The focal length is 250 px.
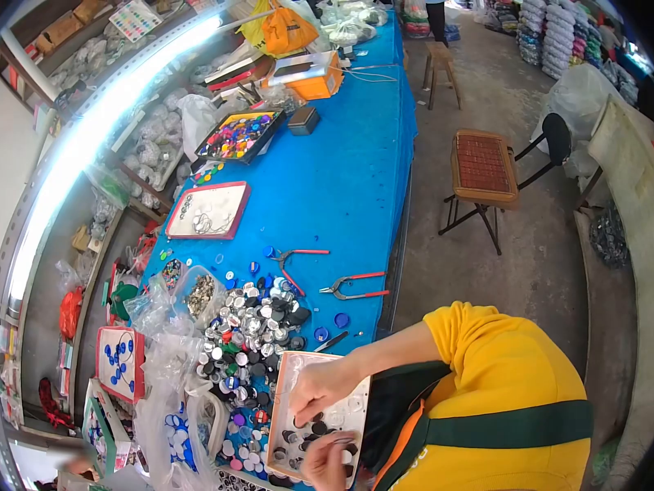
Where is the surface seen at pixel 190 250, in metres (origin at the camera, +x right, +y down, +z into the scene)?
(-0.449, 0.013, 0.741)

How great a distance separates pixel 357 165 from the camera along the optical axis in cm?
68.7

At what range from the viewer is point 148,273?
77.1 centimetres

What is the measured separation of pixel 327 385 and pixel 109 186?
5.358 ft

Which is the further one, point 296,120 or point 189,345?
point 296,120

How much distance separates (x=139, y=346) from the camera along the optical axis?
492 millimetres

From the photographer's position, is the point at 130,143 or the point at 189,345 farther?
the point at 130,143

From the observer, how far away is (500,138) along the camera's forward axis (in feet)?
2.423

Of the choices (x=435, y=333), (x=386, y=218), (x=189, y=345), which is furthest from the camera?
(x=386, y=218)

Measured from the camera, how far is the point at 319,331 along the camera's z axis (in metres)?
0.518

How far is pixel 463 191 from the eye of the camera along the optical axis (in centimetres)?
72.3

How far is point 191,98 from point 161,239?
116.6cm

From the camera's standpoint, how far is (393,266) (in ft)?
3.446

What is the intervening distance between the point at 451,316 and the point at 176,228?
0.873 metres

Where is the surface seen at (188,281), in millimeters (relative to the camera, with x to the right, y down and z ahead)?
(-407, 104, 658)

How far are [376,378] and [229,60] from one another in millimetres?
1290

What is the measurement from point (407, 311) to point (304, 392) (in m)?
0.859

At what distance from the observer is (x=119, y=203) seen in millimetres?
1151

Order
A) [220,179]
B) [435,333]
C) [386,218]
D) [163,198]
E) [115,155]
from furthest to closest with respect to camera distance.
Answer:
[163,198], [115,155], [220,179], [386,218], [435,333]

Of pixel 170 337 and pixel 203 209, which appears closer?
pixel 170 337

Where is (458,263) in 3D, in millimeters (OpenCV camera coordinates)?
(596, 76, 1027)

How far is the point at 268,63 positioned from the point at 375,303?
1.089 metres

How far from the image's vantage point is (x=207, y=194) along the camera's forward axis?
2.717ft
